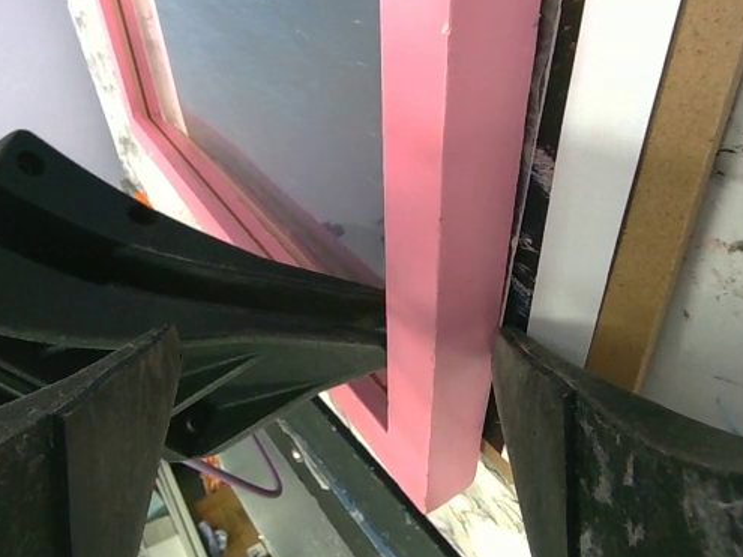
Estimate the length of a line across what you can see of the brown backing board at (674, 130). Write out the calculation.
Physical span ≈ 1.1 cm
Edge pixels: (650, 123), (718, 144)
Apparent span = √((718 - 650)² + (144 - 123)²) = 71 px
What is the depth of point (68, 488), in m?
0.092
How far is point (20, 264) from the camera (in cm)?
14.7
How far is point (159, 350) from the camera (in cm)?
13.4
